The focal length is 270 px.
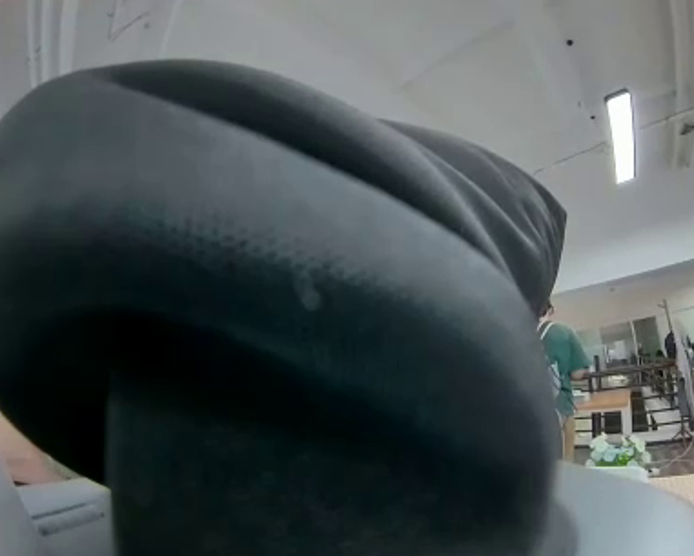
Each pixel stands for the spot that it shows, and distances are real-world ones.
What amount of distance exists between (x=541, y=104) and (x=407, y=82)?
1391 mm

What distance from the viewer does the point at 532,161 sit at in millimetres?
2874

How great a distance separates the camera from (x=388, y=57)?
6.615ft

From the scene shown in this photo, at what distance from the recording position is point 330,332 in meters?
0.089

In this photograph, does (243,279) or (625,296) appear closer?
(243,279)

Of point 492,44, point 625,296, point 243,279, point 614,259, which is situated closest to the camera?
point 243,279

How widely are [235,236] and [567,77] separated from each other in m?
3.177

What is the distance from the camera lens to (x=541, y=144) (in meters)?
2.591

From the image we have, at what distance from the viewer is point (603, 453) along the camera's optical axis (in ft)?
1.589

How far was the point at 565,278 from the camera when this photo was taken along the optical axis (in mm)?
2966

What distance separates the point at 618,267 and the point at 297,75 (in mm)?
4092

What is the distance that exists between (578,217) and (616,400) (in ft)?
7.969

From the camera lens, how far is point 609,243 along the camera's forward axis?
8.418ft

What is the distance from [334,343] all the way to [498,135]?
11.359 feet

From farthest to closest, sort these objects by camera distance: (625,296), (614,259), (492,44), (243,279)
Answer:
(625,296) > (614,259) > (492,44) > (243,279)

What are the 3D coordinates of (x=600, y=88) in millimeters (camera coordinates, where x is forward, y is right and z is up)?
(1690, 2334, 1852)

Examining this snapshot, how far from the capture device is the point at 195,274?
0.086 m

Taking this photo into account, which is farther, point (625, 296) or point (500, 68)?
point (625, 296)

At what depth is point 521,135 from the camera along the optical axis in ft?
8.374

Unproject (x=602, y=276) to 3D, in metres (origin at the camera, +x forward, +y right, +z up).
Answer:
(2.585, 3.126, 0.055)

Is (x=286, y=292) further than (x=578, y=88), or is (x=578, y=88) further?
(x=578, y=88)

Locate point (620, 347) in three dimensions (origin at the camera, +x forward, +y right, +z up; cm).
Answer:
(527.9, 737.8, -183.5)

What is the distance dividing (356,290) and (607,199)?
14.287ft
